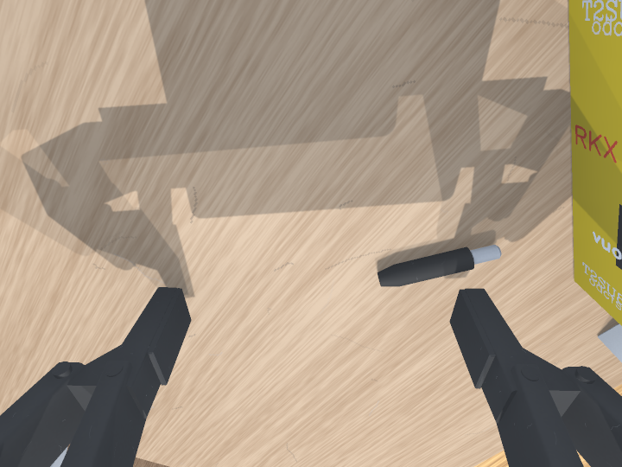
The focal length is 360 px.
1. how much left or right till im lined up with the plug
Right: 4.3 cm.
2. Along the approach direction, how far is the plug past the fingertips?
About 0.8 cm.
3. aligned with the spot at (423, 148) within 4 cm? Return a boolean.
False
